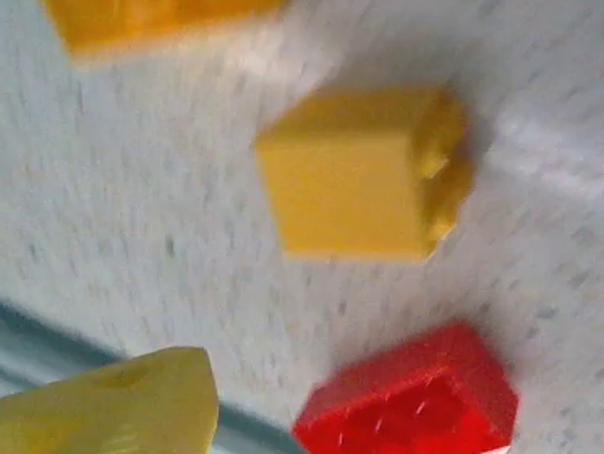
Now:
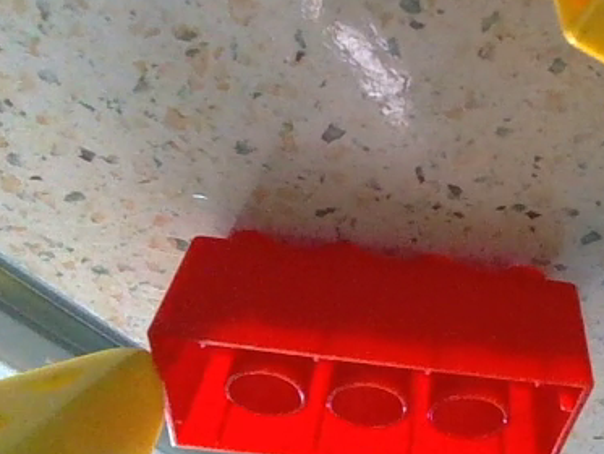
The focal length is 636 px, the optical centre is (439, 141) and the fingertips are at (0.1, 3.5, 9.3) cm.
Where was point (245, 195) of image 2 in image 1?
[331, 350]
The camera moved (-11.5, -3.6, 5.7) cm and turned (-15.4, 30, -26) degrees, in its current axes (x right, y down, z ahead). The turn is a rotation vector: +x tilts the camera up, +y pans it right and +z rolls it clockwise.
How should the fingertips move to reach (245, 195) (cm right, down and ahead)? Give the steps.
In image 1: (331, 350)
Lens distortion: small
Without the rotation = (331, 350) rotated by (15.4, -30, 26) degrees = (-133, 34)
Shift in x = -133 - 245 = -378 px
Pixels from centre = -133 - 439 = -572 px
Depth = (focal length · move right - pixels from centre · move ahead) / shift = (636 · (-11.5) - (-572) · 5.7) / (-378) = (-7314 - (-3260.4)) / (-378) = -4053.6 / (-378) = 10.7 cm
Right of the camera = (x - centre x) · depth / focal length = (245 - 439) · 10.7 / 636 = -3.3 cm
Down from the camera = (y - centre y) · depth / focal length = (195 - 141) · 10.7 / 636 = 0.9 cm
Offset = (right, down, depth) - fingertips = (-3.3, 0.9, 10.7) - (0.1, 3.5, 9.3) = (-3.4, -2.6, 1.4) cm
Between the fingers? no
